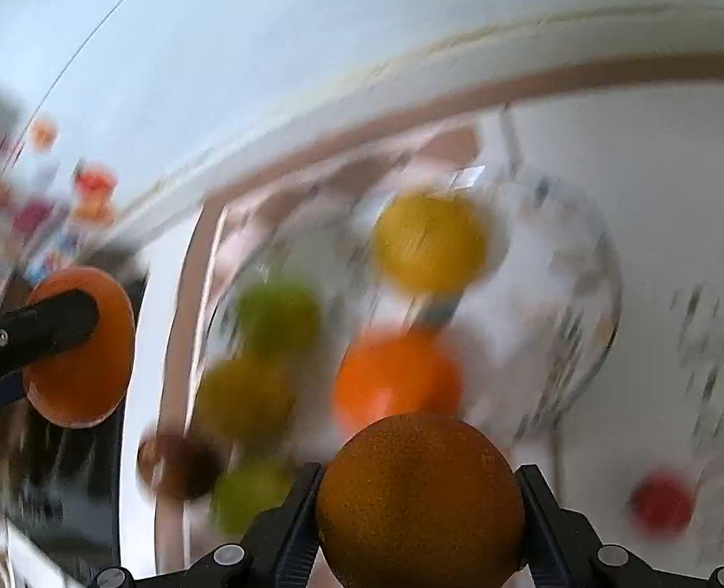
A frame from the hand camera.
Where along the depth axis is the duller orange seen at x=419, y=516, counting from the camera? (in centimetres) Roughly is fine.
roughly 8 centimetres
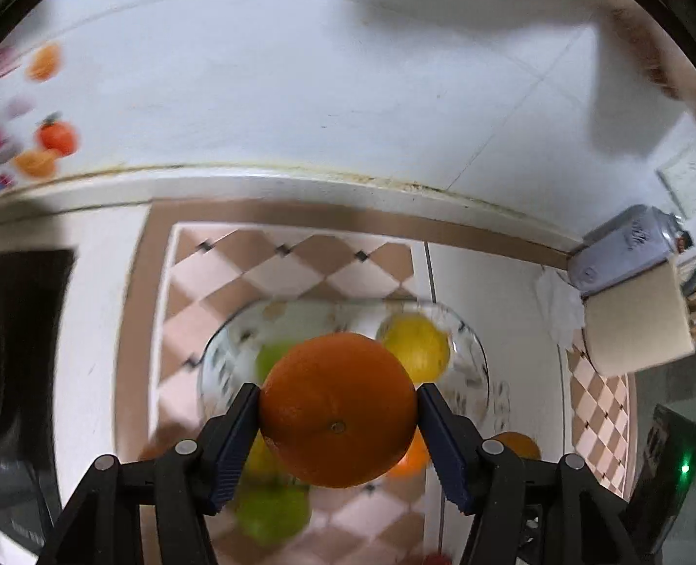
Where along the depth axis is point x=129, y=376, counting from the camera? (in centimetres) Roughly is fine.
roughly 21 centimetres
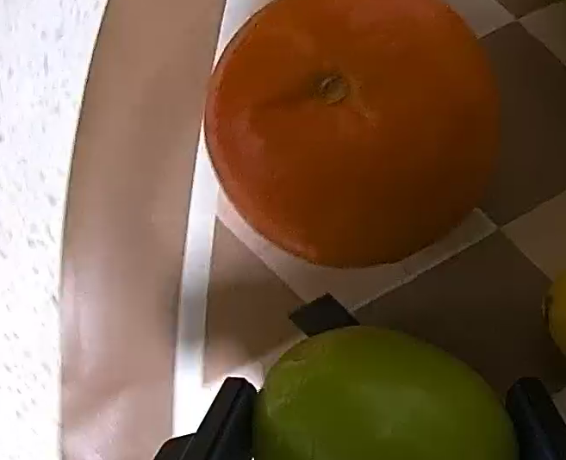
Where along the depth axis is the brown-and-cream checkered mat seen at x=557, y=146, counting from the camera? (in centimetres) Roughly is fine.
roughly 11 centimetres
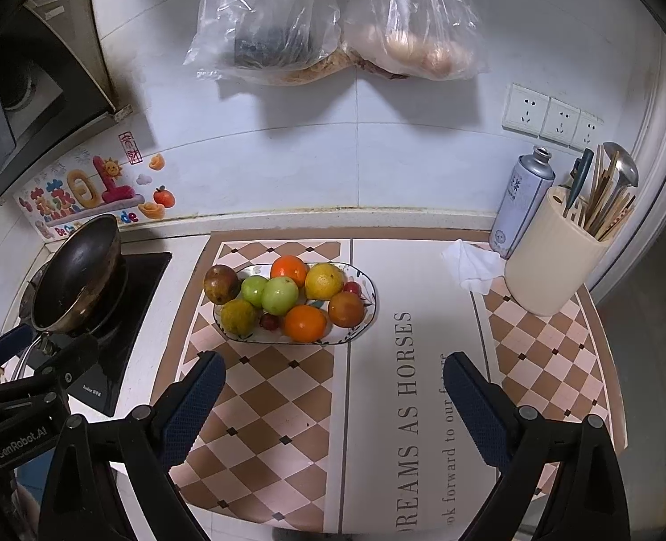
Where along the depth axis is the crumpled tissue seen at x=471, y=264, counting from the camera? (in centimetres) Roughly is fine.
roughly 49 centimetres
